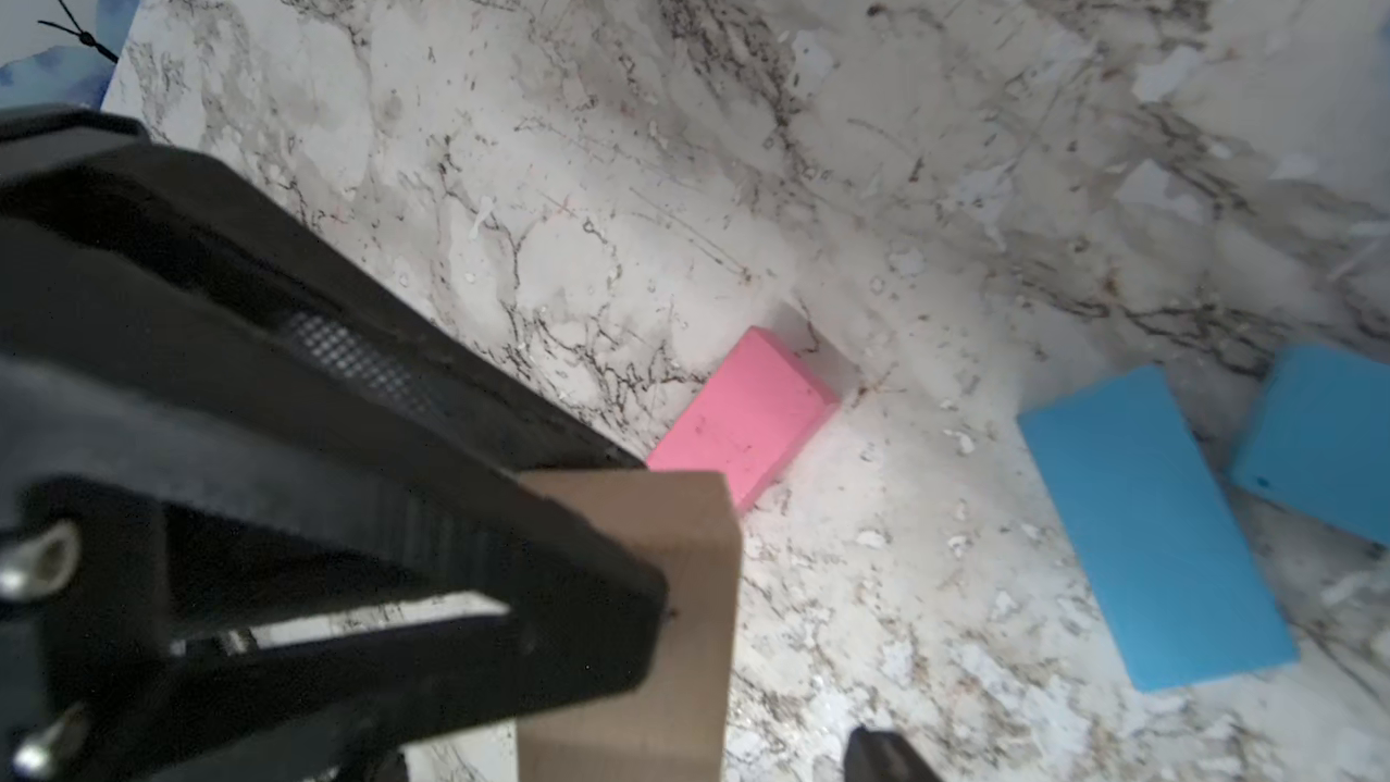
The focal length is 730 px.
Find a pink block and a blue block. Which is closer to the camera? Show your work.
Pink block: at (760, 408), depth ≈ 19.4 cm
Blue block: at (1188, 607), depth ≈ 14.7 cm
Comparison: 14.7 < 19.4
Closer to the camera: blue block
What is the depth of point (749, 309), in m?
0.213
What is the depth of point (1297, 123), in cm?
15.2
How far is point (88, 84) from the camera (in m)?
0.465
